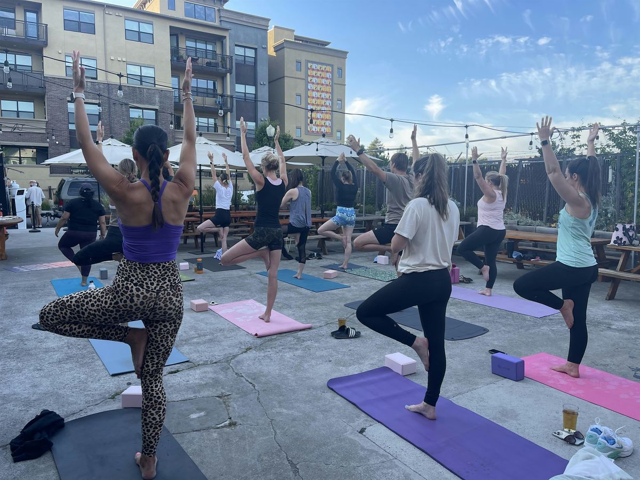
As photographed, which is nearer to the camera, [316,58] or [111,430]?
[111,430]

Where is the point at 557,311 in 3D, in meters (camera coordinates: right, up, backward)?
(3.26, -0.98, -6.34)

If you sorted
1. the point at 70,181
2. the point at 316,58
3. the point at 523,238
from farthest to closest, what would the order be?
the point at 316,58 → the point at 70,181 → the point at 523,238

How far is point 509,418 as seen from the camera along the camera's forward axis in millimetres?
3328

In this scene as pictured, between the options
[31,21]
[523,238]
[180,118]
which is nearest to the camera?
[523,238]

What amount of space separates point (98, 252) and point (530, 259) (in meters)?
7.75

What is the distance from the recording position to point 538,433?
311cm

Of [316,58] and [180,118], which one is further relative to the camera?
[316,58]

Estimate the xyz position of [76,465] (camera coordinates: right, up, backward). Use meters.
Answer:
(-1.41, -1.30, -2.67)

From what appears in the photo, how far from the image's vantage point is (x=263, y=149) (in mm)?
14539

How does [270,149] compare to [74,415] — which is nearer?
[74,415]

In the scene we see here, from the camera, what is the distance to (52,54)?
2845cm

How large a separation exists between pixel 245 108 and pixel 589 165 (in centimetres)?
3676

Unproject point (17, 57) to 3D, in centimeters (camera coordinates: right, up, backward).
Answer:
(-1852, 1114, -2827)

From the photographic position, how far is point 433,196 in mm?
3078

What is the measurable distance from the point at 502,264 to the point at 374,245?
5805 mm

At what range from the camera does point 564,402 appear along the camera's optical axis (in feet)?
11.8

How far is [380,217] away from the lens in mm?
12992

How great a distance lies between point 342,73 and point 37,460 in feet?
154

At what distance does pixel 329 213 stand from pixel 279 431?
43.4 feet

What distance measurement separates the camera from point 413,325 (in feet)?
18.5

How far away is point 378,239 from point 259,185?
1.62 metres

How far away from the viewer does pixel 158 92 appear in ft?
104
